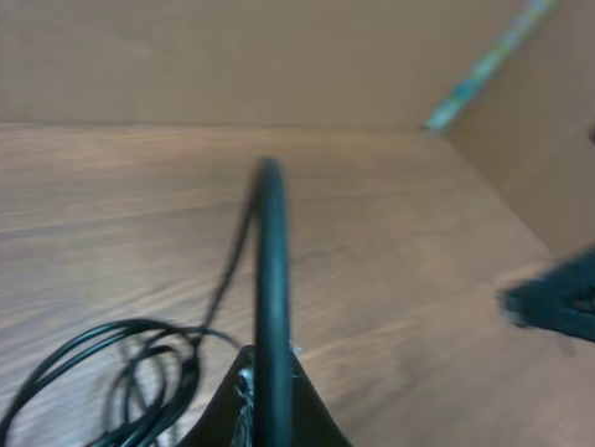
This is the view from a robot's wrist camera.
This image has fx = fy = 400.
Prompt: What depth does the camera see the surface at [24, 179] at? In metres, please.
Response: about 0.418 metres

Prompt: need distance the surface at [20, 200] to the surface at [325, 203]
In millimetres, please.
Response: about 399 millimetres

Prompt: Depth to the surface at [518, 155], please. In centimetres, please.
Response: about 87.4 centimetres

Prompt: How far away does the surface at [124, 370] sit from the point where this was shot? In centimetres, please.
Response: about 34.3 centimetres

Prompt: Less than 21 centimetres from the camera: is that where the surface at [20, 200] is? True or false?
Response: false

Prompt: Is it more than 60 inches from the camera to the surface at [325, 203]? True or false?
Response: false

